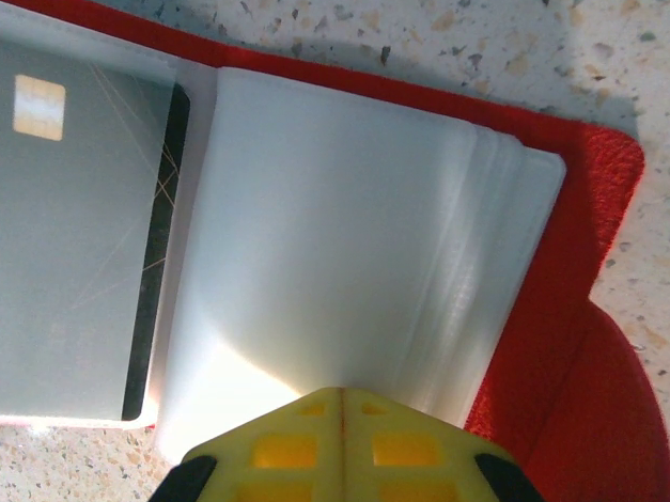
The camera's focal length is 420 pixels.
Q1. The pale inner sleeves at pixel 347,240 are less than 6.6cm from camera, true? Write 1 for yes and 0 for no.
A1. 0

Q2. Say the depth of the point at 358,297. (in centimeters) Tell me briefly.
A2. Close to 8.5cm.

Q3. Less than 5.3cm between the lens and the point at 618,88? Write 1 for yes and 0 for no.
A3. 0

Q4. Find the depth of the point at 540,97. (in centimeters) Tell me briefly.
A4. Looks like 7.5cm.

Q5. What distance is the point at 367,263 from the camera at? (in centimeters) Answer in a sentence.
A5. Its depth is about 8.3cm.

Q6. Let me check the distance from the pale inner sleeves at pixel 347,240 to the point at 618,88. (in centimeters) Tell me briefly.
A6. About 5.4cm.

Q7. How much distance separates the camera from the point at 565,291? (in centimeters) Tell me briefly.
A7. 7.6cm, roughly.

